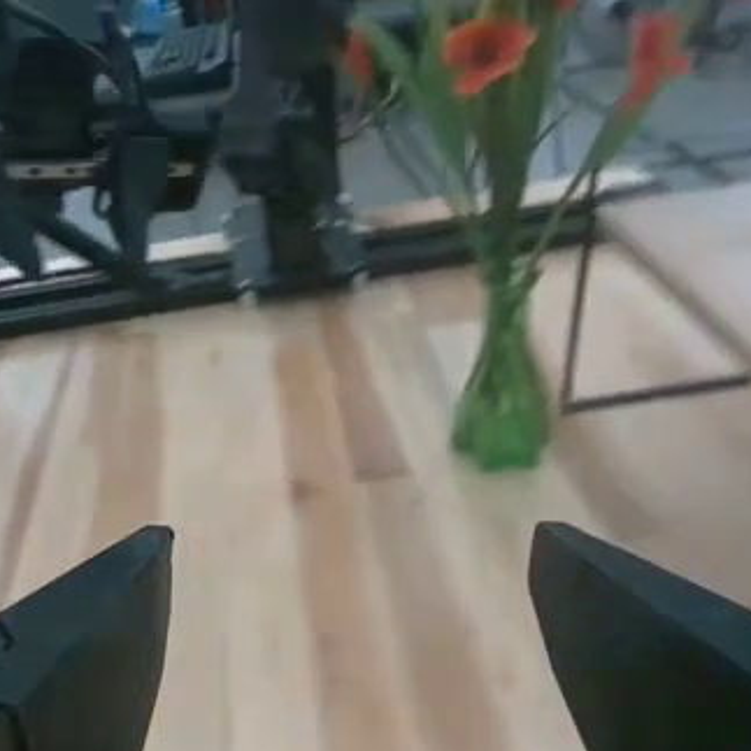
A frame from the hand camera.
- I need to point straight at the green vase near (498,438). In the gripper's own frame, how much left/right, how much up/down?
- Right 5.0 inches; down 4.9 inches.
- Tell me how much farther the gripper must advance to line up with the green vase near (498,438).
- 14.0 inches.
